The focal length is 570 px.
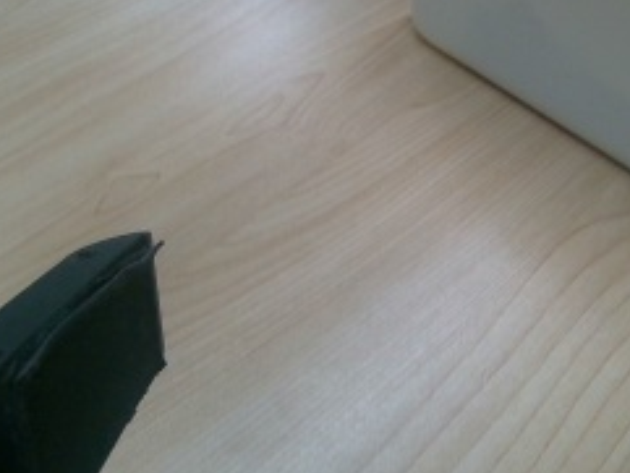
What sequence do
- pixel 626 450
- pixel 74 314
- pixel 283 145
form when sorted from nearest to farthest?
pixel 74 314, pixel 626 450, pixel 283 145

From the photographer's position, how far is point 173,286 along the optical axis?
9.00 inches

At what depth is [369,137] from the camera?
26.9 centimetres

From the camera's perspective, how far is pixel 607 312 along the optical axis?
21.4 centimetres

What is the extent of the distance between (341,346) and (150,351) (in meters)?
0.13

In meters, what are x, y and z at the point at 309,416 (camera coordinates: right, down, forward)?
(-0.001, 0.062, 0.198)

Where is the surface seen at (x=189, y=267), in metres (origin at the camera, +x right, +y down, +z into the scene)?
(-0.050, 0.012, 0.233)

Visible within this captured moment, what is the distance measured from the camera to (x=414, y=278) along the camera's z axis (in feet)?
0.74

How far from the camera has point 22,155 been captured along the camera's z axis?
270mm

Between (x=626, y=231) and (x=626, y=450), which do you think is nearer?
(x=626, y=450)

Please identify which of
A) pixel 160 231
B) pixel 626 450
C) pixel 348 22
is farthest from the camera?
pixel 348 22

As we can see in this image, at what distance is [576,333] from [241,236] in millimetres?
138

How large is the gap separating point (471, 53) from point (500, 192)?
3.01 inches

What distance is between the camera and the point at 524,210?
0.24 metres

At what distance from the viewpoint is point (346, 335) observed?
21.4cm

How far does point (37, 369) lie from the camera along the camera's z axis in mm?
64

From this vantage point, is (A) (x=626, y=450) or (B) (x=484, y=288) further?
(B) (x=484, y=288)

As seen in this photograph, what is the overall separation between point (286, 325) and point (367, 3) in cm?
20.6

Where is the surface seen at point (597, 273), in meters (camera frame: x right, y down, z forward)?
(0.115, 0.015, 0.224)

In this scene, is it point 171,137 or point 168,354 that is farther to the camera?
point 171,137

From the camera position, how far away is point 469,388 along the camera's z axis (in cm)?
20.1

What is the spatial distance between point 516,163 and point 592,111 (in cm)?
3.9

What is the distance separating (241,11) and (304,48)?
0.163 feet
